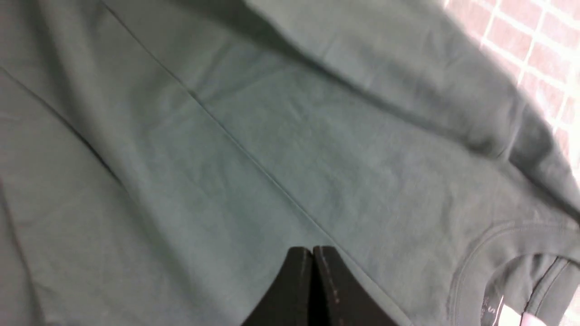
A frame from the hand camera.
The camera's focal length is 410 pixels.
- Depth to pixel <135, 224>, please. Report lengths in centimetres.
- 30.4 centimetres
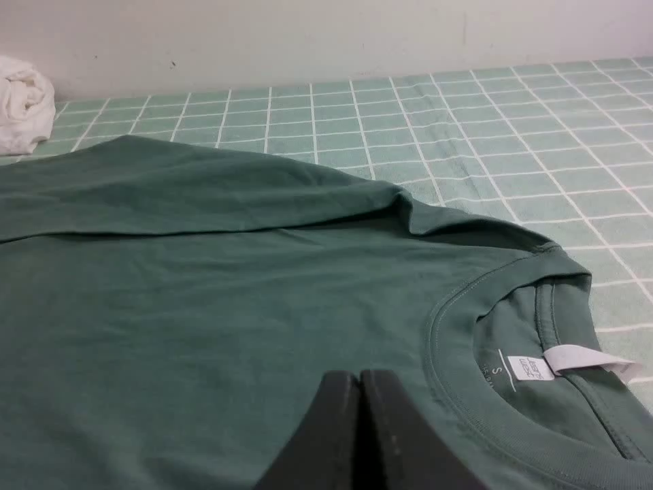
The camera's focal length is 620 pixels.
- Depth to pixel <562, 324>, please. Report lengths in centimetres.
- 35.6 centimetres
